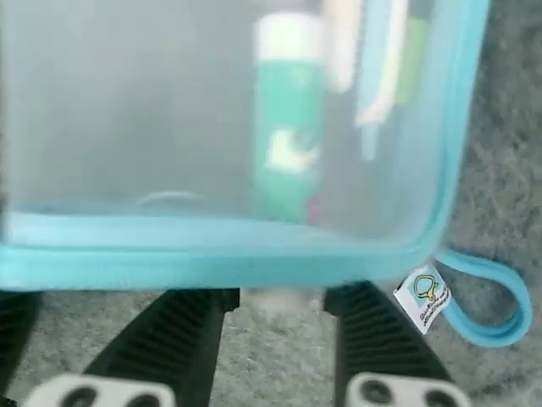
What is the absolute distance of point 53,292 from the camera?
0.205 meters

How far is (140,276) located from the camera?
0.299ft

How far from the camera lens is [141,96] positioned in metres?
0.142

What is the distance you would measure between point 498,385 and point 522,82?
0.575ft

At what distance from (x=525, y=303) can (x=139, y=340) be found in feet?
0.667

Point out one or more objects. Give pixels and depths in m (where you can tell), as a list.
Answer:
- green-and-white glue stick (288, 126): 0.151 m
- small white label (423, 293): 0.204 m
- pouch (128, 126): 0.146 m
- zipper band (211, 254)

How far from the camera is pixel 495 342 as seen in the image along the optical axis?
0.704ft

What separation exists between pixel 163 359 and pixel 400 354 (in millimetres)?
54

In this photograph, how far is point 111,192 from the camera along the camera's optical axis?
0.153 meters

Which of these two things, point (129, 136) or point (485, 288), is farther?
point (485, 288)

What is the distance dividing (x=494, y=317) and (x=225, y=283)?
0.177 m

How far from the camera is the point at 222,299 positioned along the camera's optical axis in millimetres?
105

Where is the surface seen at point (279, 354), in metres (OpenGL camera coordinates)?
(0.000, -0.086, -0.220)

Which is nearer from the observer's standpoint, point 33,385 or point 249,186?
point 249,186

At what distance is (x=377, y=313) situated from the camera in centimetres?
9.9

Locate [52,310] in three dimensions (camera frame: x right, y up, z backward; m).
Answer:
(-0.124, -0.059, -0.210)

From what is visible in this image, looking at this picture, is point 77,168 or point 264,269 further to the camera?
point 77,168

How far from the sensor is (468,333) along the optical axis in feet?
0.700
